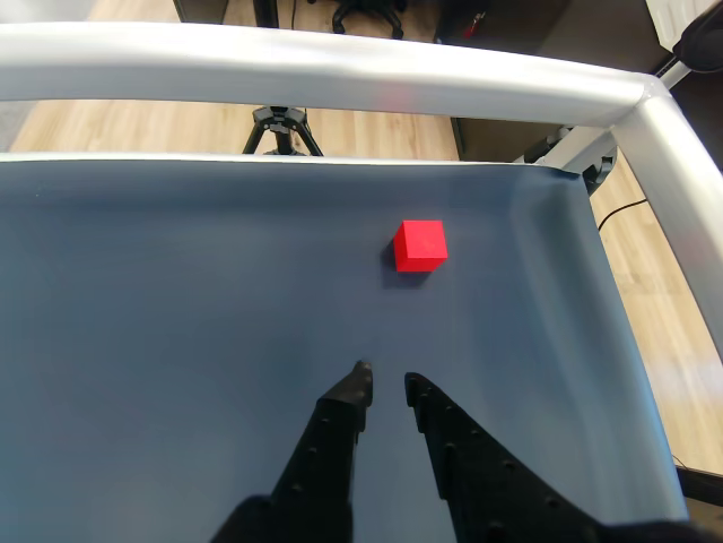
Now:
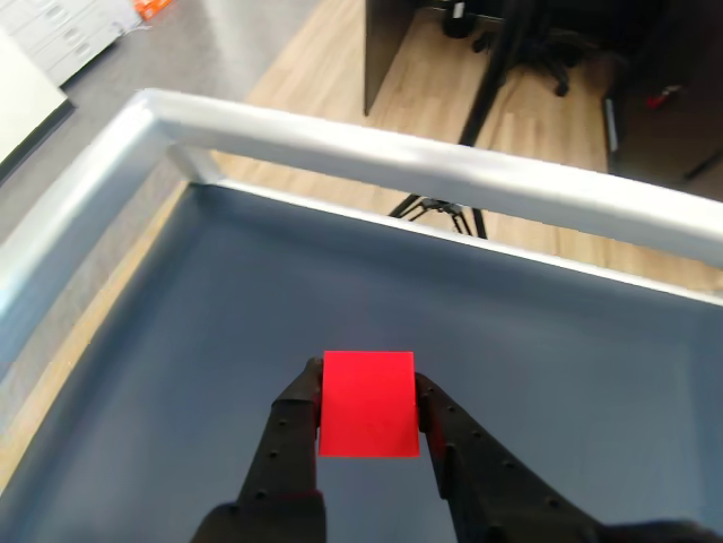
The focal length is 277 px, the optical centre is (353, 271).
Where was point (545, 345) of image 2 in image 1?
[331, 238]
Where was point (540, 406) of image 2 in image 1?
[335, 299]
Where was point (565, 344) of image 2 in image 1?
[351, 230]
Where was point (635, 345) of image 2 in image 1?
[418, 211]
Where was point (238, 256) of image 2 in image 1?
out of view
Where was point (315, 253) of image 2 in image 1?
[33, 215]
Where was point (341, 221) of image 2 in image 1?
[63, 165]
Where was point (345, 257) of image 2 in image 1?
[75, 208]
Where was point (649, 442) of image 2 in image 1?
[443, 297]
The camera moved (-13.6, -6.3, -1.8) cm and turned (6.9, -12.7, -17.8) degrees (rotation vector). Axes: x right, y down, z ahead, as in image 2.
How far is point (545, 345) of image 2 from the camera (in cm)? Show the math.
In image 1: (331, 238)
Lens distortion: small
With the camera's turn undone = (331, 238) rotated by (-6.9, 12.7, 17.8) degrees = (398, 275)
Disparity in x = 398 - 545 = -147 px
Pixels from centre = 398 - 353 = 45 px
Depth = (focal length * move right - pixels from centre * move ahead) / disparity = (277 * (-13.6) - 45 * (-1.8)) / (-147) = (-3767.2 - (-81)) / (-147) = -3686.2 / (-147) = 25.1 cm
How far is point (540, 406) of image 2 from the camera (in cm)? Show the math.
In image 1: (335, 299)
Lens distortion: small
With the camera's turn undone = (335, 299) rotated by (-6.9, 12.7, 17.8) degrees = (383, 336)
Disparity in x = 383 - 540 = -157 px
Pixels from centre = 383 - 353 = 30 px
Depth = (focal length * move right - pixels from centre * move ahead) / disparity = (277 * (-13.6) - 30 * (-1.8)) / (-157) = (-3767.2 - (-54)) / (-157) = -3713.2 / (-157) = 23.7 cm
